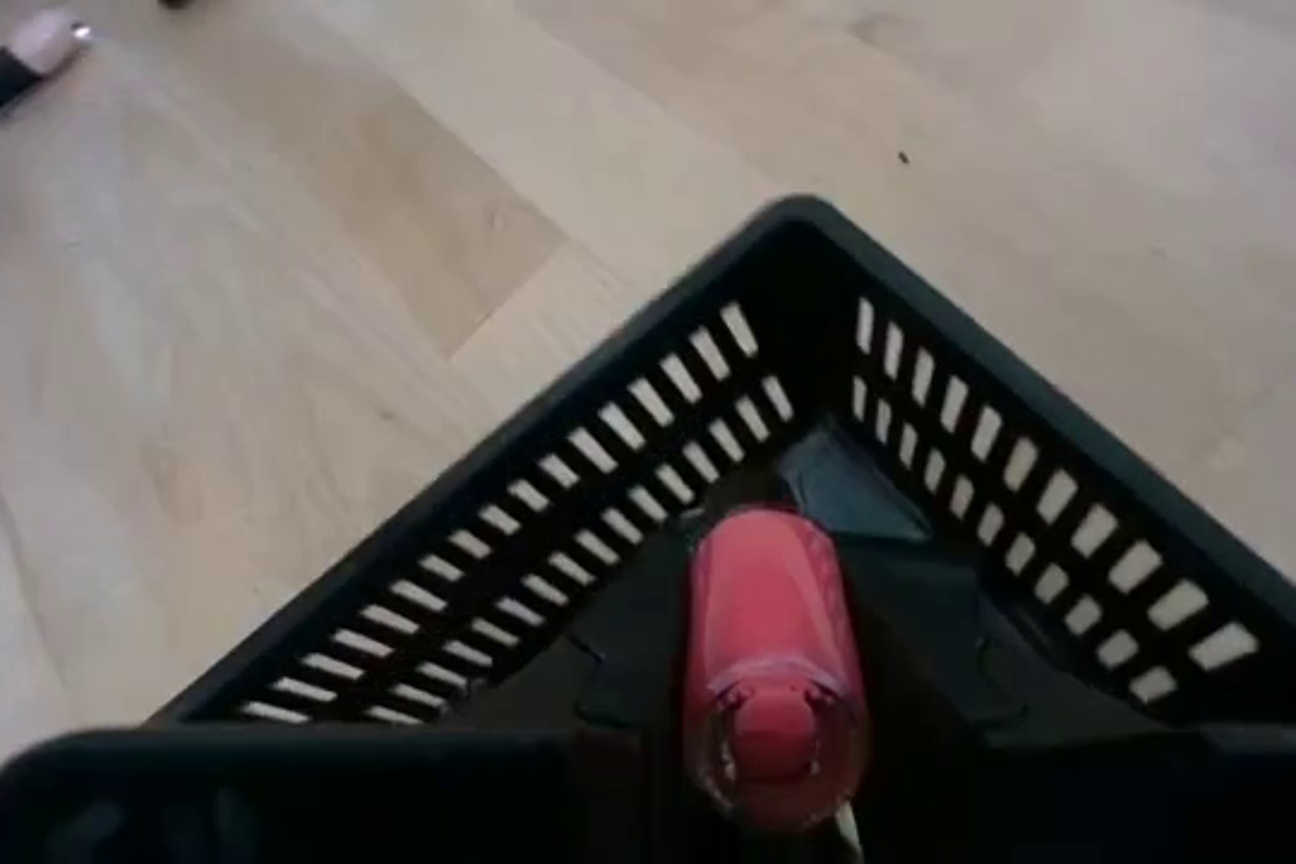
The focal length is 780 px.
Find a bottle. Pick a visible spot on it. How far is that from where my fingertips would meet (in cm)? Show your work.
Where the fingertips would meet: at (747, 569), depth ~ 10.9 cm
Bottle: at (776, 718), depth ~ 7.0 cm
Forward = object depth - fingertip depth = 7.0 - 10.9 = -3.9 cm
Right of the fingertips ~ -0.1 cm
Down from the fingertips ~ 0.7 cm
Straight-line distance = sqrt(forward**2 + right**2 + down**2) = sqrt((-3.9)**2 + (-0.1)**2 + 0.7**2) = 4.0 cm
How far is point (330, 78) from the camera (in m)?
0.282
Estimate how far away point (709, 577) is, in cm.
8.8
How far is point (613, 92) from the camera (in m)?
0.232
